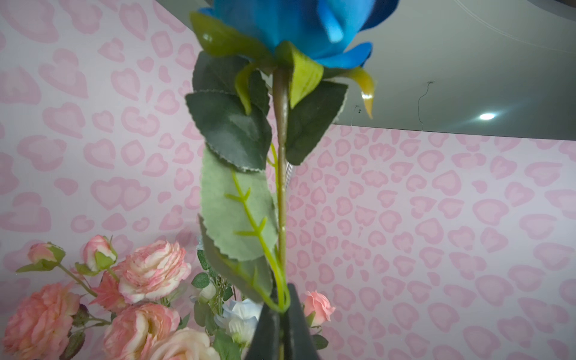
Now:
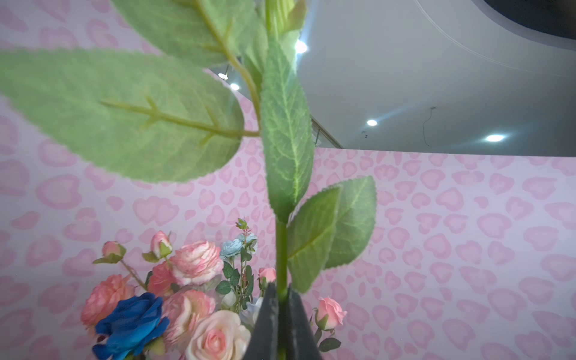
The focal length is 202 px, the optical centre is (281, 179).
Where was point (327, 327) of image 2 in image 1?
[314, 323]
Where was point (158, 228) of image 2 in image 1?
[125, 213]
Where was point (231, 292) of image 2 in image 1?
[210, 285]
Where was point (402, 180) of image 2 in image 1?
[398, 161]
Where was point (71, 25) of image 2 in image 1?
out of view
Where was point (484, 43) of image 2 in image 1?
[494, 10]
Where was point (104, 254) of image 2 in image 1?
[32, 260]
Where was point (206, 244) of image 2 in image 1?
[165, 248]
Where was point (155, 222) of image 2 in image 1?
[121, 207]
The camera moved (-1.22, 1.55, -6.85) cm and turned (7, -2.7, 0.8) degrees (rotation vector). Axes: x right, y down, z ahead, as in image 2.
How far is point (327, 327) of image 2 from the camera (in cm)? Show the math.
Same point in image 1: (314, 323)
Lens distortion: small, but non-square pixels can throw off triangulation
Depth ≈ 41.1 cm
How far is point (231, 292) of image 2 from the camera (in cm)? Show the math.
Same point in image 1: (210, 285)
Lens distortion: small, but non-square pixels can throw off triangulation
Depth ≈ 49.6 cm
